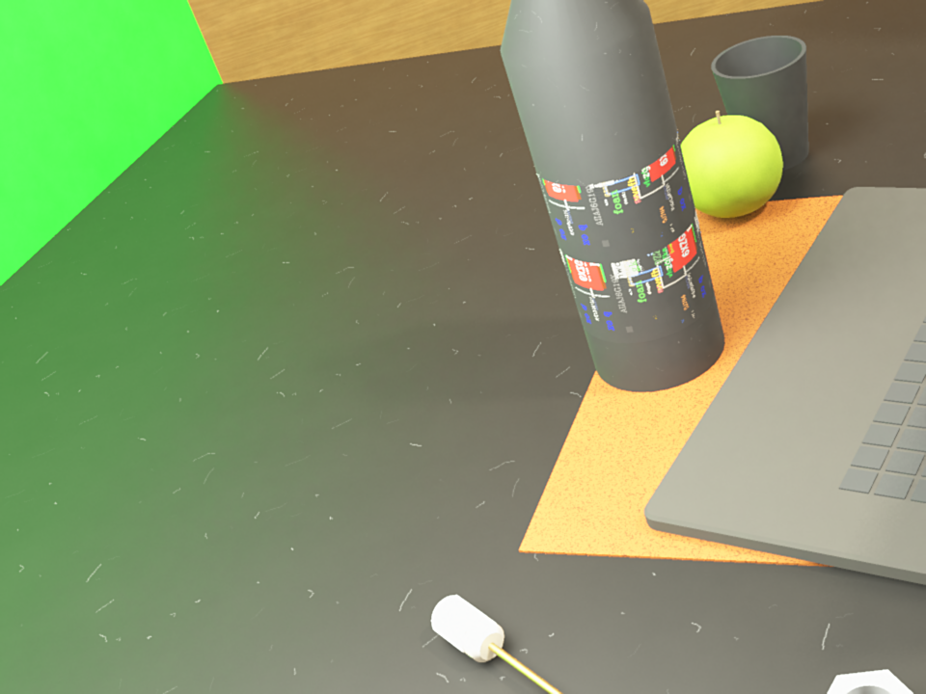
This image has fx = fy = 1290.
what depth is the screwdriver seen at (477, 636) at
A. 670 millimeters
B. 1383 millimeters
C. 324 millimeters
A.
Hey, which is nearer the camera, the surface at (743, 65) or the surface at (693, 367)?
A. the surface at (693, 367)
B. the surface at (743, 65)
A.
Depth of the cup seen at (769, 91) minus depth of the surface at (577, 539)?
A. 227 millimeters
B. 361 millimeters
A.
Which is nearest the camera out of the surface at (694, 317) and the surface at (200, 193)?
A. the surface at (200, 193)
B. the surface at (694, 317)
B.
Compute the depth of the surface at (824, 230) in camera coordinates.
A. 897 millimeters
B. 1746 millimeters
A.
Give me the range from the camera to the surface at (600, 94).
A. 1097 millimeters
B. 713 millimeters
B.
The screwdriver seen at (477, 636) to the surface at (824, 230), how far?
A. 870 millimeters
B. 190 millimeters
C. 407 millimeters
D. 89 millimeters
C.
